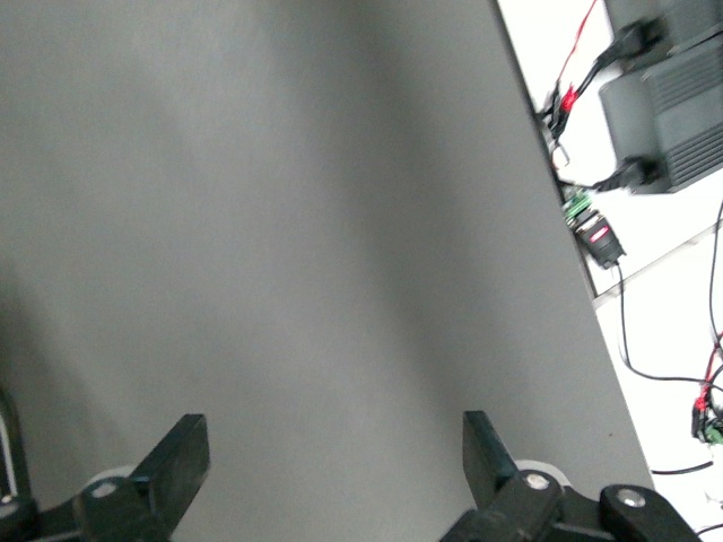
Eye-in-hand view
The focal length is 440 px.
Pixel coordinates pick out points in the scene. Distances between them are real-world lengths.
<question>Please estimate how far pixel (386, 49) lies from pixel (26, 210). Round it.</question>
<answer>31 centimetres</answer>
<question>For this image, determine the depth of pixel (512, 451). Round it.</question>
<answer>48 centimetres</answer>
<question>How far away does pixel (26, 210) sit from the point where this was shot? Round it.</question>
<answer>32 centimetres</answer>
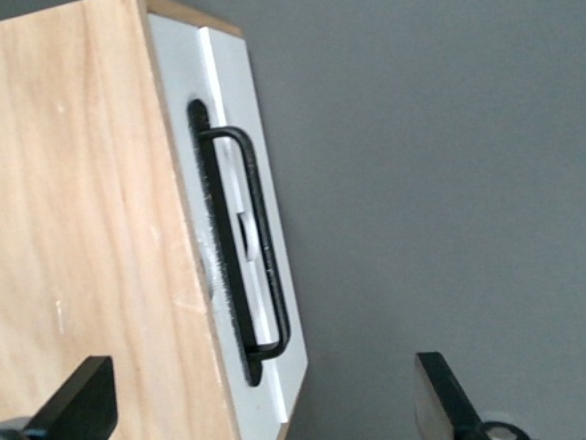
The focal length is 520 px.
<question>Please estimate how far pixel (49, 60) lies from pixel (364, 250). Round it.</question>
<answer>32 centimetres</answer>
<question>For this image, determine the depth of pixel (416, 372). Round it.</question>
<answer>15 centimetres</answer>
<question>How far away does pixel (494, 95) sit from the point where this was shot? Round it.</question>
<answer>45 centimetres</answer>
